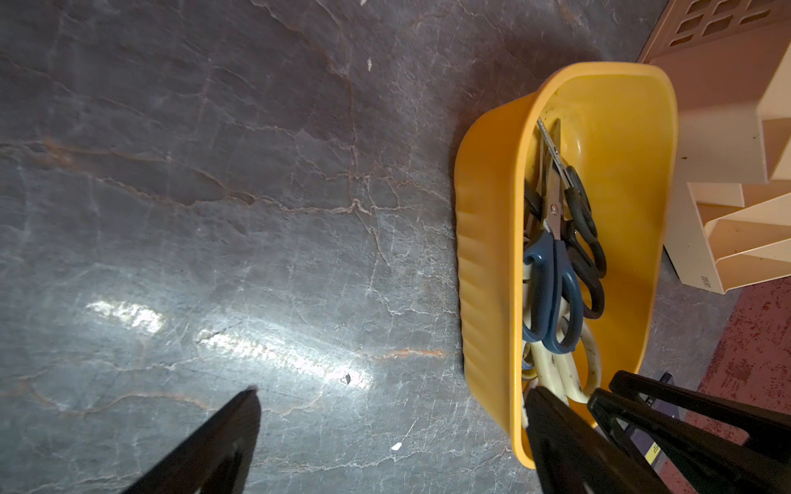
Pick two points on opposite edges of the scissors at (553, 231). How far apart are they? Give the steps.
Actual size ≈ 12.5 cm
Endpoints: (553, 352), (554, 166)
Size in the image = sqrt((554 - 553)^2 + (352 - 166)^2) = 186 px
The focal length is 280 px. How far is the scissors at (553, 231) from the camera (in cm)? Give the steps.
Distance = focal length * actual size / size in the image = 280 * 12.5 / 186 = 18.8 cm
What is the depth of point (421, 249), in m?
0.19
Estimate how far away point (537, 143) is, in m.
0.21
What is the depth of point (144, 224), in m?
0.12
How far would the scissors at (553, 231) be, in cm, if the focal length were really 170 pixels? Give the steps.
Distance = focal length * actual size / size in the image = 170 * 12.5 / 186 = 11.4 cm
